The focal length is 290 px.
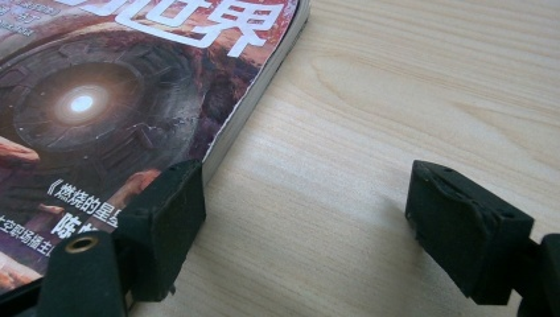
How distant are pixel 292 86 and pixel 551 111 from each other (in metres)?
0.115

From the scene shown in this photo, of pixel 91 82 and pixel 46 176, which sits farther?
pixel 91 82

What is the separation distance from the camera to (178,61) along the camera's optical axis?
133 millimetres

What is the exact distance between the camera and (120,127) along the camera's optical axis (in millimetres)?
116

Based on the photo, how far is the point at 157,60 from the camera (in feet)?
0.440

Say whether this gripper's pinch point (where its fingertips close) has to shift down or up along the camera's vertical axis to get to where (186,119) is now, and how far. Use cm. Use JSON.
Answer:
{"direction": "up", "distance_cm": 2.2}

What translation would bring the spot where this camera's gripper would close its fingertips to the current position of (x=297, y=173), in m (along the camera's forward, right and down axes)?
(0.000, -0.002, -0.001)

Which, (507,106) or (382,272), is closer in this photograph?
(382,272)

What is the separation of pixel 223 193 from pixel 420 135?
3.33 inches

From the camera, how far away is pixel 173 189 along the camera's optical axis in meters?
0.070

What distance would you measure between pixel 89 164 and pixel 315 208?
3.41 inches

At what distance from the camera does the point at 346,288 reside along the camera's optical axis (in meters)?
0.092

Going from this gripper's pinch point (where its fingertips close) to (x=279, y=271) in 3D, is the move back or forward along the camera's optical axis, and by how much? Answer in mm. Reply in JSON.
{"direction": "back", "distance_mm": 18}

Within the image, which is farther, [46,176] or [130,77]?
[130,77]

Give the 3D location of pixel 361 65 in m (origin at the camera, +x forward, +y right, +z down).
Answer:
(0.141, 0.040, -0.046)

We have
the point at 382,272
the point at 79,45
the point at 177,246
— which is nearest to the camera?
the point at 177,246

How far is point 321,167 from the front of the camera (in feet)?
0.373

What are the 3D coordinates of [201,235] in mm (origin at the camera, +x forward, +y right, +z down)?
(100, -27, 27)

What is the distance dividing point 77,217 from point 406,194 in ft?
0.386

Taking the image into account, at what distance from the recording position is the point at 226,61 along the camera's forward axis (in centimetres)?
13.1

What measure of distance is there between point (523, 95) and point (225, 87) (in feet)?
0.446

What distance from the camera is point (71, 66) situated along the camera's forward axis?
0.133 meters

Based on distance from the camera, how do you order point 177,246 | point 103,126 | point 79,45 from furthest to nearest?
point 79,45
point 103,126
point 177,246

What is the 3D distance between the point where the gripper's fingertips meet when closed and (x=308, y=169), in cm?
0.3

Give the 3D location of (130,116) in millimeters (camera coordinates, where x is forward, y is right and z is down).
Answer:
(119, -62, -17)

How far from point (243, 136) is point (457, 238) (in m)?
0.083

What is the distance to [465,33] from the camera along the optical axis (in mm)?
152
